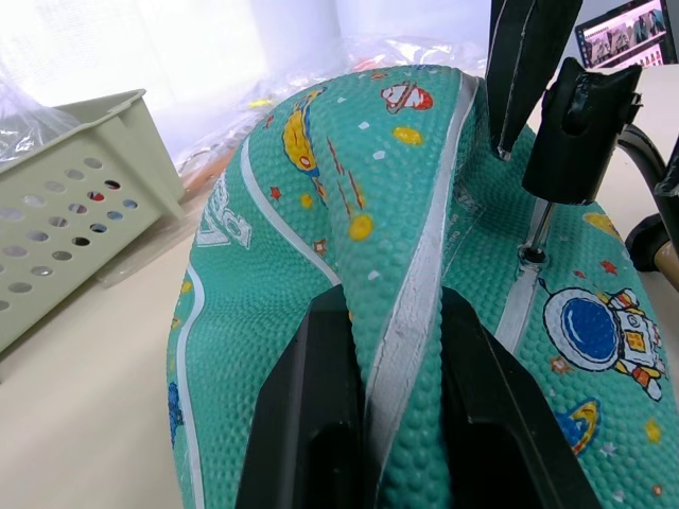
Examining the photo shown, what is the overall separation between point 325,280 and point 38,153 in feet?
0.975

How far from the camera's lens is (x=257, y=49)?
2.497ft

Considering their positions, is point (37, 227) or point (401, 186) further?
point (37, 227)

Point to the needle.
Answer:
(538, 228)

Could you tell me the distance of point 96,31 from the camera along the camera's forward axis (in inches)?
21.91

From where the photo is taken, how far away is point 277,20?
30.73 inches

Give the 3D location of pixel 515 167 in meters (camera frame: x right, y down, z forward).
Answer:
(0.053, -0.027, 0.125)

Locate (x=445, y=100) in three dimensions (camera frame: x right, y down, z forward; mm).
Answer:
(25, -37, 98)

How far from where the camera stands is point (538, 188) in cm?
10.6

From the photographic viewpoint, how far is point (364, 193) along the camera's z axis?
0.078 m

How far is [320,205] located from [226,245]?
4.9 centimetres

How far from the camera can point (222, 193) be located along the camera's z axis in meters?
0.144

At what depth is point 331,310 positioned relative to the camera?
0.233 feet

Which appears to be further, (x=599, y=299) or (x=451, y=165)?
(x=599, y=299)

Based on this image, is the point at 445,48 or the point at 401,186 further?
the point at 445,48

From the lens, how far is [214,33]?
0.692 metres

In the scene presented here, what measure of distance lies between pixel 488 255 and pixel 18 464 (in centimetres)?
26.8
